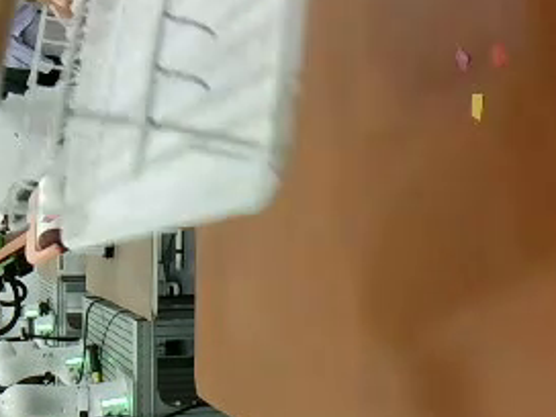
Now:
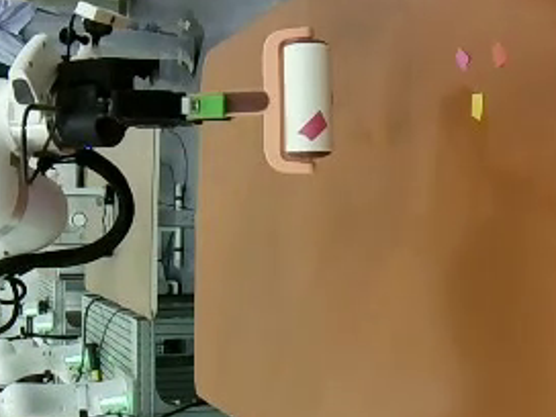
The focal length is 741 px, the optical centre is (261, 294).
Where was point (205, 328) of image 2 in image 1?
[205, 329]
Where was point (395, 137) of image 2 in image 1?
[395, 138]
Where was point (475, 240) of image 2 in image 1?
[475, 240]
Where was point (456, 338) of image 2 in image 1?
[457, 338]
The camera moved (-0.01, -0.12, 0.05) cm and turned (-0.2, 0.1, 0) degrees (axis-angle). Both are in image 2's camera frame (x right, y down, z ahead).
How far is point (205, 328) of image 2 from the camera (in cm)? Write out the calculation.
Same point in image 1: (205, 329)
Lens distortion: small
Corrected for the turn = (205, 329) rotated by (0.2, -0.1, 0) degrees = (204, 326)
Parallax in y = 326 - 328 = -2 px, too small to triangulate
Estimated depth ~ 129.8 cm
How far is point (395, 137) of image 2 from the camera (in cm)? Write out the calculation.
Same point in image 1: (395, 138)
Lens distortion: small
Corrected for the turn = (395, 138) rotated by (0.2, -0.1, 0) degrees = (394, 135)
Parallax in y = 135 - 137 = -2 px, too small to triangulate
Estimated depth ~ 73.7 cm
